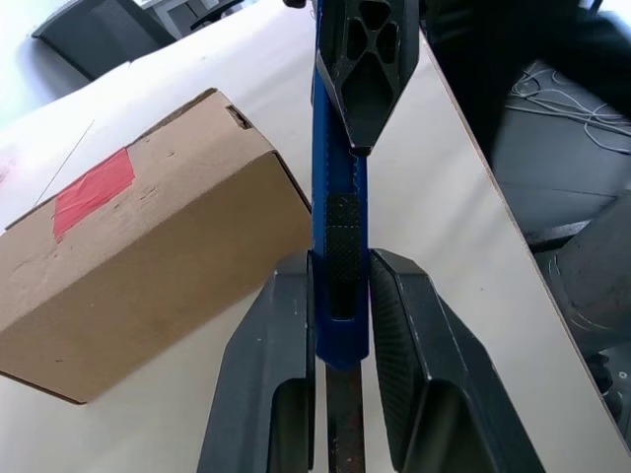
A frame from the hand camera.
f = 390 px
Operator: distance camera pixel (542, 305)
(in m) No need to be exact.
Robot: About 0.16 meters
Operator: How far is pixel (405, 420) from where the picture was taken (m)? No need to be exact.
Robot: About 0.06 meters
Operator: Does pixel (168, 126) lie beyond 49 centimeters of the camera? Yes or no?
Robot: No
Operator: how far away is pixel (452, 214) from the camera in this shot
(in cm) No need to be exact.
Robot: About 21 centimeters
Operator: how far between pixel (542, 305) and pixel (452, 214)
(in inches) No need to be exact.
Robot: About 3 inches
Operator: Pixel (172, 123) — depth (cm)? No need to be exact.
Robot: About 24 centimeters
